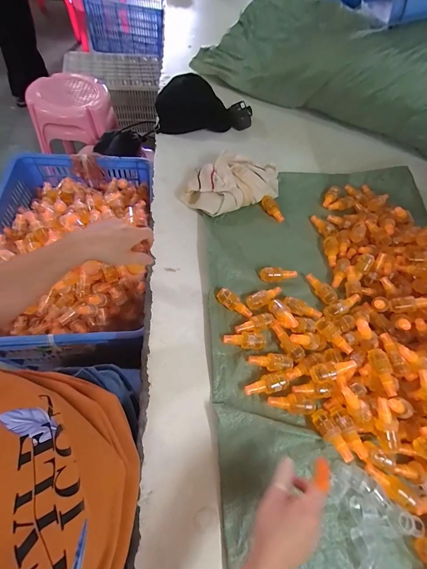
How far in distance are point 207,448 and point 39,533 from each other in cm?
24.9

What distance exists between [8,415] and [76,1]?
7.842ft

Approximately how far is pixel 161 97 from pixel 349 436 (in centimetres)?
91.4

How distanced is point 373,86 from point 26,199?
108.8 cm

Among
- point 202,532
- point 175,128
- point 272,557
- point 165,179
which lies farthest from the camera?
point 175,128

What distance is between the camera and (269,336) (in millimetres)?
525

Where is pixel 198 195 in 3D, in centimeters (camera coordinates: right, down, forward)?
(-3.5, -21.6, 64.7)

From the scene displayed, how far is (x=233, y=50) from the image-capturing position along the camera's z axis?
32.92 inches

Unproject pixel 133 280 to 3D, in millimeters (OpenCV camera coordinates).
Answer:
(-201, -10, 669)

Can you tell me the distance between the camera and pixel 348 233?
65.8 cm

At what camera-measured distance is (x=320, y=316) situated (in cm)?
53.8

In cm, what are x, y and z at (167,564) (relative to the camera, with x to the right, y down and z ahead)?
(-6.0, 36.7, 35.1)

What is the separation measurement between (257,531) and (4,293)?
40.9cm

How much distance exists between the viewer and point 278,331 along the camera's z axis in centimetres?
51.0

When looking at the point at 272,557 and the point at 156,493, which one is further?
the point at 156,493

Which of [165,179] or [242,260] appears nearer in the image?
[242,260]

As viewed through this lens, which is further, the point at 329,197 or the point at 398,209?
the point at 329,197

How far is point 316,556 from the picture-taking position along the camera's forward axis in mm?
371

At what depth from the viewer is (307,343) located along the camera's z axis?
0.491m

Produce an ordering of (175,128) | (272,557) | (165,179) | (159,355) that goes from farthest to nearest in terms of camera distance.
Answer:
1. (175,128)
2. (165,179)
3. (159,355)
4. (272,557)

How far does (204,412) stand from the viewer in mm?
437

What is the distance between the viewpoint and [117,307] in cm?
68.9

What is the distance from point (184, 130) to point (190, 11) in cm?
94.5
